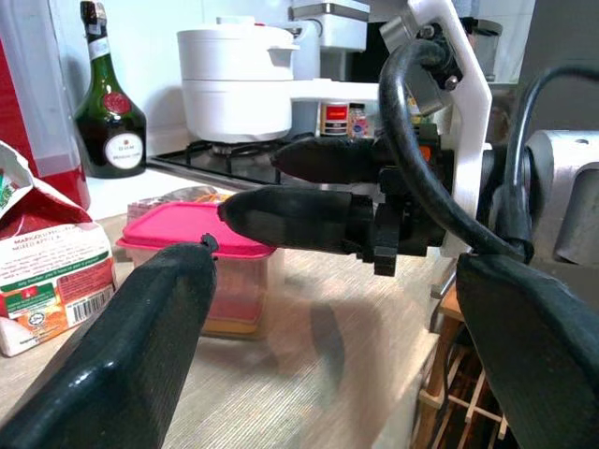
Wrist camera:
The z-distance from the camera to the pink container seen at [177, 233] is 8.6 inches.
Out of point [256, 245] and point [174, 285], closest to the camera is point [174, 285].
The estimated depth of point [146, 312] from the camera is 2.5 inches.
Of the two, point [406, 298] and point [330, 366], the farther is point [406, 298].
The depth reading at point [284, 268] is 12.3 inches.
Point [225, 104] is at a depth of 23.0 inches.
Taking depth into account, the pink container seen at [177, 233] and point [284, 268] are 4.5 inches apart.
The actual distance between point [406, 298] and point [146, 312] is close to 9.7 inches.
